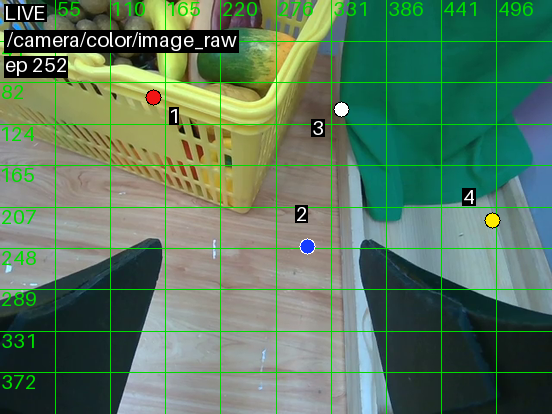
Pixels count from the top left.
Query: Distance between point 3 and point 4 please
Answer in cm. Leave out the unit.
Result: 27.7
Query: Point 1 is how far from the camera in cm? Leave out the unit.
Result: 25.1
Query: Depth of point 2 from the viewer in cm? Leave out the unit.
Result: 44.5
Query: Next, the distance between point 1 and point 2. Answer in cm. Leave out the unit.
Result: 27.3
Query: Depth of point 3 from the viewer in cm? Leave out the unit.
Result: 39.8
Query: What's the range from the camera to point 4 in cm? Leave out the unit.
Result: 47.1
